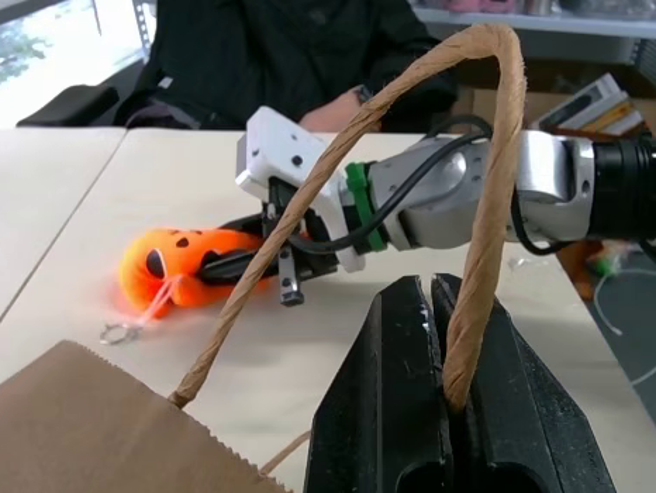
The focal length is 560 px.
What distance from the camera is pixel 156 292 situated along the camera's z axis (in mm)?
365

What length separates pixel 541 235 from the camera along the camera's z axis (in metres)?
0.32

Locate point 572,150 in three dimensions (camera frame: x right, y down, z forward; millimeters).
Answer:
(136, -54, 300)

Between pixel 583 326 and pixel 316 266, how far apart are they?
190mm

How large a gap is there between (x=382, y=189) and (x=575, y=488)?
10.71 inches

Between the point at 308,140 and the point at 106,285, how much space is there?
7.00 inches

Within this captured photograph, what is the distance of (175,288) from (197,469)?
253 millimetres

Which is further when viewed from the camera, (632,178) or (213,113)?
(213,113)

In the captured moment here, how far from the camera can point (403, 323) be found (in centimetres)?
7.5

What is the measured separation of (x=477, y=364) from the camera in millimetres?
66

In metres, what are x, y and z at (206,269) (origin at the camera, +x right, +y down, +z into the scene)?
(-0.076, 0.015, 0.356)

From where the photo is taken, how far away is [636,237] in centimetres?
30.3

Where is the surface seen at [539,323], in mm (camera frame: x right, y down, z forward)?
(149, 54, 378)

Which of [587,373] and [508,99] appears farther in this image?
[587,373]

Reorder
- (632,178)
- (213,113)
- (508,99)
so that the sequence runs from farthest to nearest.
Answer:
(213,113)
(632,178)
(508,99)

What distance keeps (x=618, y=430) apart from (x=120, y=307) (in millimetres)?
321

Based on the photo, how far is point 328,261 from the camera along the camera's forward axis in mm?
357

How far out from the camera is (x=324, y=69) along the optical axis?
93.4 cm

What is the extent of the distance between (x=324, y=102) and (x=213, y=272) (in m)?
0.62

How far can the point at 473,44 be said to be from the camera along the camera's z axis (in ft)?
0.23

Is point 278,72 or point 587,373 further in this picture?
point 278,72

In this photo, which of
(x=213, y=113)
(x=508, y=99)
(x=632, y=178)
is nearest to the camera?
(x=508, y=99)

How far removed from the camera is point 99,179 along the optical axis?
1.785ft
